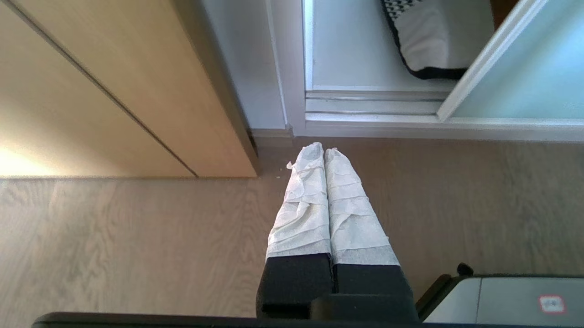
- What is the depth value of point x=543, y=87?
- 24.2 inches
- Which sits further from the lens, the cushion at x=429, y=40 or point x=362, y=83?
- point x=362, y=83
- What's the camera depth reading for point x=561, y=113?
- 27.3 inches
